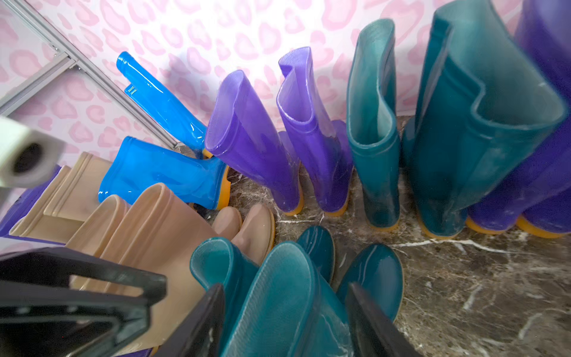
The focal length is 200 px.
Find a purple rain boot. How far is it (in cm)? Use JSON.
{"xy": [318, 135], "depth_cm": 22.4}
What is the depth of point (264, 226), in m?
0.44
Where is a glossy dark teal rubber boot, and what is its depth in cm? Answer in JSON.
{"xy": [371, 89], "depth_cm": 18.9}
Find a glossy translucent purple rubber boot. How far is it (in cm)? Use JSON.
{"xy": [504, 203], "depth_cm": 23.9}
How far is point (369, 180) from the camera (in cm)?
21.6
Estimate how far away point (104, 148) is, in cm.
71.7
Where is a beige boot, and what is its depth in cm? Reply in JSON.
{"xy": [74, 202], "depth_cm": 40.8}
